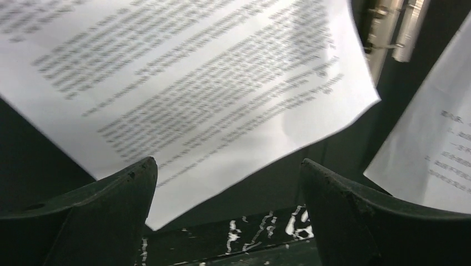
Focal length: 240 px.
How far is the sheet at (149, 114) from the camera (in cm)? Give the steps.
Real size: about 24.1 cm
Edge pixels: (22, 114), (360, 114)
Apparent size = 360 - 22 = 338 px
Depth = focal length * real size / apparent size = 240 * 24.1 / 338 = 17.1 cm
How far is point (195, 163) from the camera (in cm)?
18.0
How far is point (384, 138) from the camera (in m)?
0.234
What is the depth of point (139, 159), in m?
0.165
